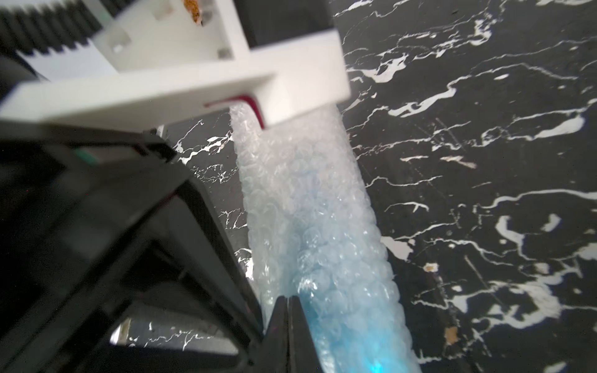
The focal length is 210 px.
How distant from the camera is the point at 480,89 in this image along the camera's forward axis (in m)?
0.165

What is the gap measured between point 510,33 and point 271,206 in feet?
0.794

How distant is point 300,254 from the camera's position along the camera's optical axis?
0.101 m

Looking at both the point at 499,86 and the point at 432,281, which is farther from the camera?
the point at 499,86

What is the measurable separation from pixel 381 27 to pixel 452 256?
0.230 meters

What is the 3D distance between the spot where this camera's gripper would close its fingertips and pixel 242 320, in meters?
0.022

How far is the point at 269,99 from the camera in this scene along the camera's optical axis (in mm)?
58

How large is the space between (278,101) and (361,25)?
0.259 meters

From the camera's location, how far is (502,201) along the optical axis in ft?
0.434

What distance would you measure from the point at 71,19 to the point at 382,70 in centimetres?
22.4

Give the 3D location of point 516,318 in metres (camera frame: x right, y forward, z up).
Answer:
(0.120, 0.110, -0.063)

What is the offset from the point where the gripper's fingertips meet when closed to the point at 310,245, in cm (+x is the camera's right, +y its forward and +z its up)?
(0.9, 0.5, 2.6)

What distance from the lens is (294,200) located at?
0.372ft

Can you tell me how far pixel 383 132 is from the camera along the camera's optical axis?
180 mm

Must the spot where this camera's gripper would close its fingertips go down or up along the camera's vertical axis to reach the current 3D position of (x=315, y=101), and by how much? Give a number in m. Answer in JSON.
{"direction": "up", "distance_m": 0.074}

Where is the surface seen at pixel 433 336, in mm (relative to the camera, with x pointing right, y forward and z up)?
(81, 118, -77)

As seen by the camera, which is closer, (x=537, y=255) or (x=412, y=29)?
(x=537, y=255)

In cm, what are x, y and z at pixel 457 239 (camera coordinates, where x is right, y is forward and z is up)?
(10.6, 13.2, -3.0)

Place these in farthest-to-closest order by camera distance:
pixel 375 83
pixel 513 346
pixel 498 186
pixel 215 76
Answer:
pixel 375 83, pixel 498 186, pixel 513 346, pixel 215 76

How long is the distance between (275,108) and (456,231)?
14.2 centimetres

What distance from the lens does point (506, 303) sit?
4.47 inches

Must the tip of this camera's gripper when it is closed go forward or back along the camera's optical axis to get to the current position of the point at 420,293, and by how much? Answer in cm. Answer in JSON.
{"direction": "forward", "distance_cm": 3.2}

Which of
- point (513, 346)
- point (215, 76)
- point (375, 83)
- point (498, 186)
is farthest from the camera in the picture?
point (375, 83)

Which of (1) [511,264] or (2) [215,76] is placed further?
(1) [511,264]

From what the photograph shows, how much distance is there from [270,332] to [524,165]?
0.182 meters

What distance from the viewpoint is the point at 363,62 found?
0.221 metres

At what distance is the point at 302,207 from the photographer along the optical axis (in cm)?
11.0
